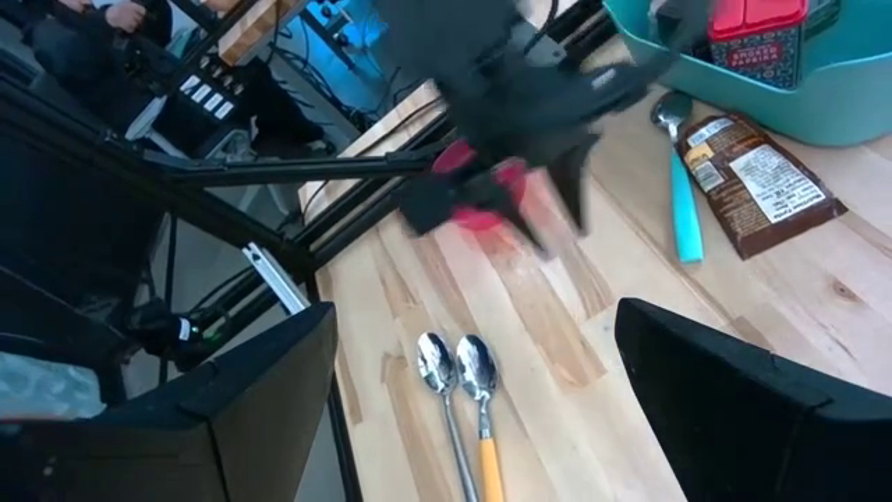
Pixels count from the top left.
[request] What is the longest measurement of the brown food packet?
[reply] about 11.4 centimetres
